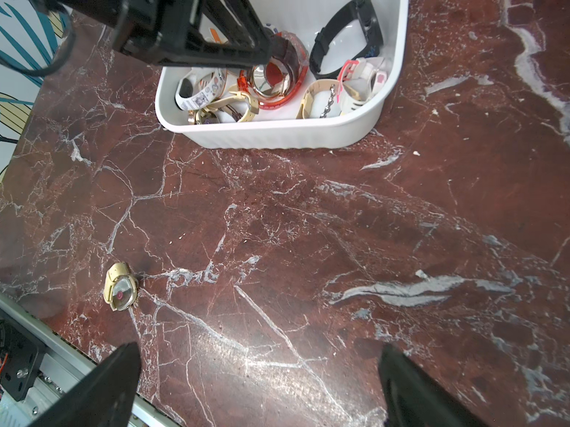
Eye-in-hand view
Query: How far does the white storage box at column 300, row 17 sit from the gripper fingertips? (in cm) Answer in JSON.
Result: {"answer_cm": 32.7}
